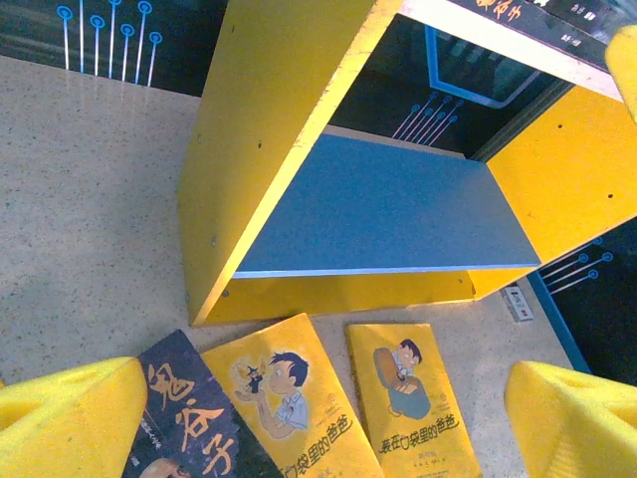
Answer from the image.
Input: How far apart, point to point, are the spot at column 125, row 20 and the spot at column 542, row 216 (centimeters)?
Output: 66.8 centimeters
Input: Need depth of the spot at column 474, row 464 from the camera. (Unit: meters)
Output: 0.488 meters
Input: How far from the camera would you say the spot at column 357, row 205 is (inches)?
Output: 18.4 inches
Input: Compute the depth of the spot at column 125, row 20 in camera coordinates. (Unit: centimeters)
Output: 52.3 centimeters
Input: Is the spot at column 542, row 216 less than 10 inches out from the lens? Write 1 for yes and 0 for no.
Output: 0
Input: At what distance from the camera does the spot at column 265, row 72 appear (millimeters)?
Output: 259 millimeters
